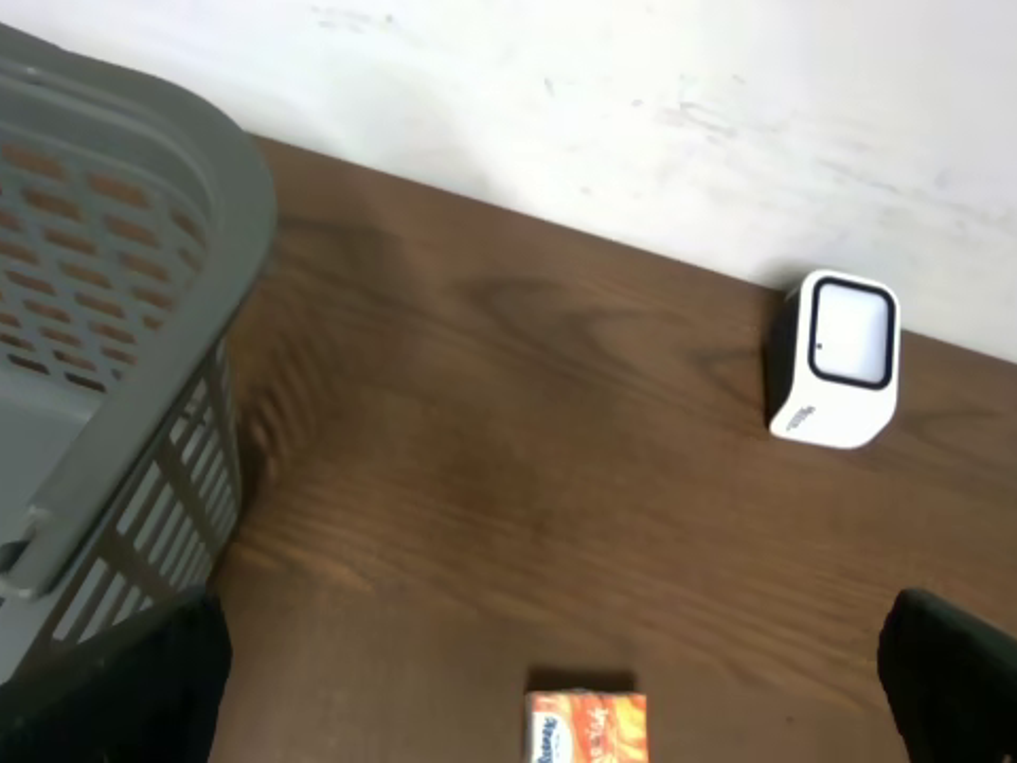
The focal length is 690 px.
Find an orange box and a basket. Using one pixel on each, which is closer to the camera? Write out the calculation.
Orange box: at (590, 728), depth ~ 40.3 cm
Basket: at (70, 204), depth ~ 30.5 cm
Depths: 30.5 < 40.3
Answer: basket
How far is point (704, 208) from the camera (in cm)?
58.9
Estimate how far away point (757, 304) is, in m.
0.634
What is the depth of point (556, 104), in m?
0.530
